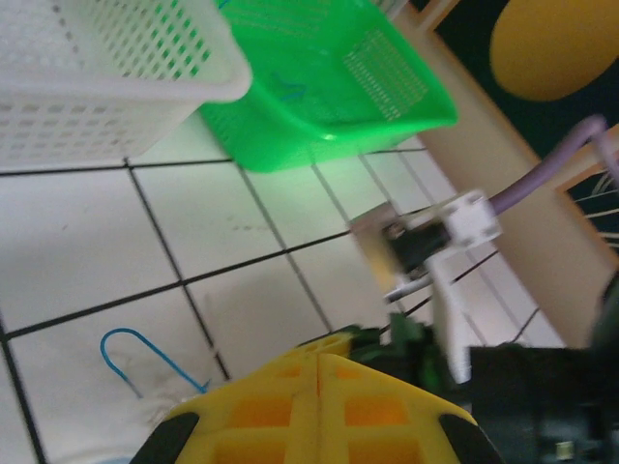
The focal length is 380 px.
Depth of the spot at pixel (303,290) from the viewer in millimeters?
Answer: About 320 mm.
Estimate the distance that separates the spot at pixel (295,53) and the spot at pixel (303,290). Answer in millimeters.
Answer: Approximately 370 mm.
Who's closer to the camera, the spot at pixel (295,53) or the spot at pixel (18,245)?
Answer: The spot at pixel (18,245) is nearer.
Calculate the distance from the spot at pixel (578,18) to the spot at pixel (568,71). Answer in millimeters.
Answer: I'd say 67 mm.
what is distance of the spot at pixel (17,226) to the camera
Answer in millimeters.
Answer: 220 mm from the camera.
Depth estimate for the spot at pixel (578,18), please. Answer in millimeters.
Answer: About 531 mm from the camera.
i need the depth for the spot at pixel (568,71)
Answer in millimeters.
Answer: 549 mm from the camera.
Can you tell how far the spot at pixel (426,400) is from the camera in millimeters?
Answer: Looks like 68 mm.
